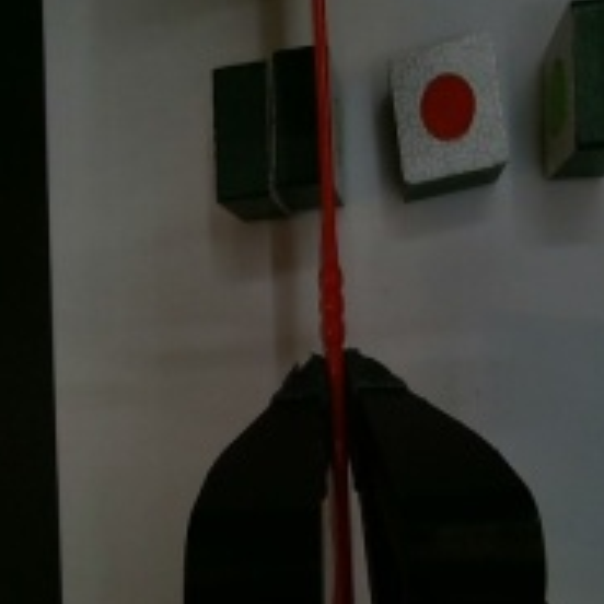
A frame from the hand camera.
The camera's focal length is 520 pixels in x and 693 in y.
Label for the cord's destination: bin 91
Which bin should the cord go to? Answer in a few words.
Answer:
Bin 91
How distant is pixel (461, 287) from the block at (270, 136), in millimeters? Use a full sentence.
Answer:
From the block at (270, 136) to pixel (461, 287) it is 83 millimetres.
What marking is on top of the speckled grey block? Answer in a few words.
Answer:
A red circle
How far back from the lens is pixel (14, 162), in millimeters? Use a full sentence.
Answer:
Pixel (14, 162) is at a depth of 239 millimetres.
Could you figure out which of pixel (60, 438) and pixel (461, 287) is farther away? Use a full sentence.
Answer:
Between pixel (60, 438) and pixel (461, 287), the one lying at greater depth is pixel (60, 438).
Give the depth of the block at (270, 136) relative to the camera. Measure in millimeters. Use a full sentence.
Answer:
The distance from the camera to the block at (270, 136) is 173 millimetres.
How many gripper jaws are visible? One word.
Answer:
Two
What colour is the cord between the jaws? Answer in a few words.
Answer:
Red
